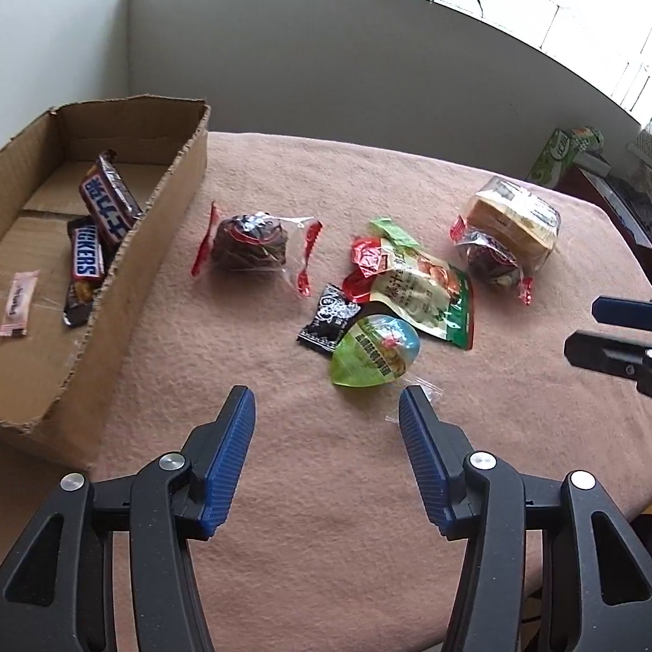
Does the small green packet near column 379, row 347 have a width larger than 11 cm?
Options: No | Yes
No

Please tell me the depth of the pink cloth near column 328, row 564 as seen from the camera.
Options: 24 cm | 13 cm | 3 cm | 7 cm
13 cm

How far is the small green packet near column 379, row 347 located from the black candy packet near column 332, row 321?
Options: 2 cm | 3 cm
3 cm

Determine the physical width of the black candy packet near column 332, row 321.
Options: 2 cm | 1 cm
2 cm

distance from camera to the small green packet near column 379, row 347?
Options: 39 cm | 180 cm | 84 cm | 18 cm
18 cm

